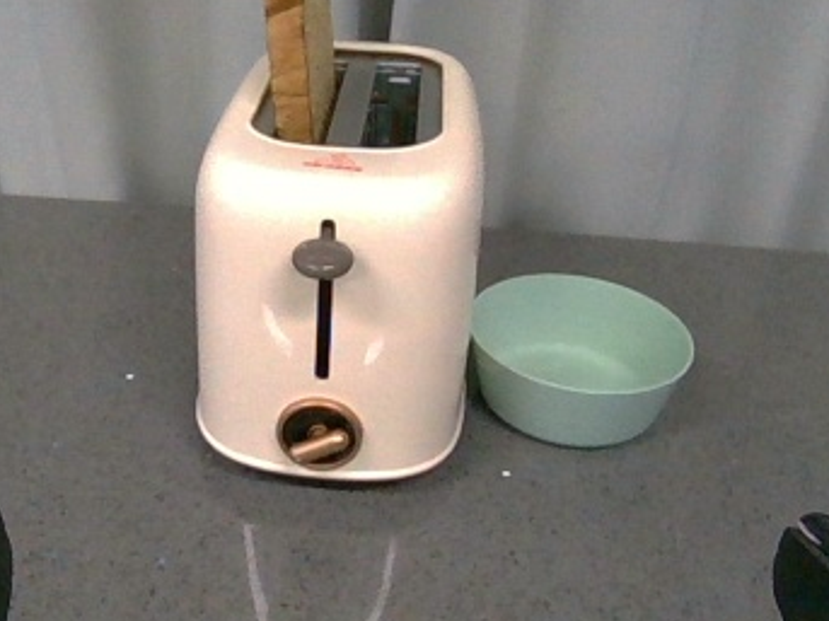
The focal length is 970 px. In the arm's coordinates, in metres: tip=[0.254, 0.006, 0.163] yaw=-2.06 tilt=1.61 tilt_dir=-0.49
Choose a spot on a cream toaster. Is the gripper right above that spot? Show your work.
Cream toaster: pixel (339, 242)
Spot straight below the gripper: below the picture
Gap right in the picture ≈ 0.011 m
Gap up in the picture ≈ 0.271 m
Picture right, in the arm's axes = (cos(yaw), sin(yaw)) = (cos(-2.06), sin(-2.06)) = (-0.470, -0.883)
Picture up, in the arm's axes = (-sin(yaw), cos(yaw)) = (0.883, -0.470)
Move = gap right * picture right + gap up * picture up = 0.011 * (-0.470, -0.883) + 0.271 * (0.883, -0.470) = (0.234, -0.137) m
Target = tip + move = (0.254, 0.006) + (0.234, -0.137) = (0.488, -0.131) m
Distance to move = sqrt(0.234^2 + (-0.137)^2) = 0.271 m
Lined up (within 0.02 m)? 0.271 >= 0.02, so no
